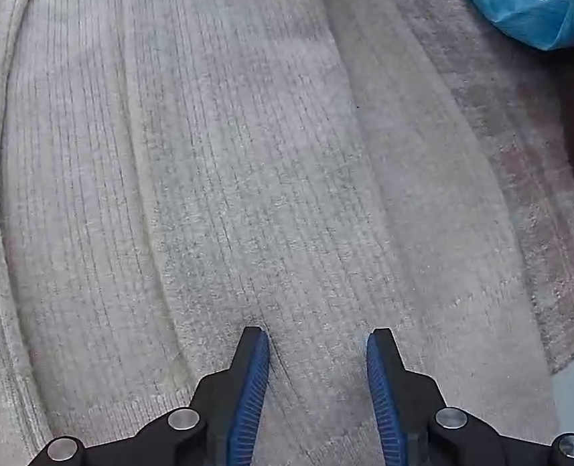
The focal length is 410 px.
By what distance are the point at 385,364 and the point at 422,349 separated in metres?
0.038

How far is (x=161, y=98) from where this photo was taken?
13.8 cm

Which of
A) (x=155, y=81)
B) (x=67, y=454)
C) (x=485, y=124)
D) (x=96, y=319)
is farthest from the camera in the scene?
(x=485, y=124)

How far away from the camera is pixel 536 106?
18.5 centimetres

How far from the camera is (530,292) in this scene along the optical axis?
5.93 inches

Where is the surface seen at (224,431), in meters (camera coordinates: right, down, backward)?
(-0.013, 0.040, -0.076)

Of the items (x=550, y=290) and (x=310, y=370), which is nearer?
(x=310, y=370)

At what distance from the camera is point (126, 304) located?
4.61 inches

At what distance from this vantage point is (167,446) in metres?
0.068

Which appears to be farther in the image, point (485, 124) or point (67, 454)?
point (485, 124)

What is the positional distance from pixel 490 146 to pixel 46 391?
19.8 centimetres

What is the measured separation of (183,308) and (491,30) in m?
0.217

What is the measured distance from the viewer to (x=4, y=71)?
0.125 m

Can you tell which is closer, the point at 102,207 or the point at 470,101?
the point at 102,207

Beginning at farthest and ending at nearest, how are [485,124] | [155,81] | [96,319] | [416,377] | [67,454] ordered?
[485,124] → [155,81] → [96,319] → [416,377] → [67,454]

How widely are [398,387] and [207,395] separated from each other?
44 mm

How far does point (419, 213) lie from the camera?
148 millimetres

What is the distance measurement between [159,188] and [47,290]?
0.049 meters

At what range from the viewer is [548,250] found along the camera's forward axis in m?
0.159

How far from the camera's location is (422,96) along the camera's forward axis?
166mm

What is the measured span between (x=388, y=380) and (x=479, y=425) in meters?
0.026

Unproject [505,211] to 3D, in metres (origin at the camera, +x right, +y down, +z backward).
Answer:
(0.091, -0.009, -0.155)

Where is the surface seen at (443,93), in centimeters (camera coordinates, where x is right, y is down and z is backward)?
(7.0, -6.4, -17.0)
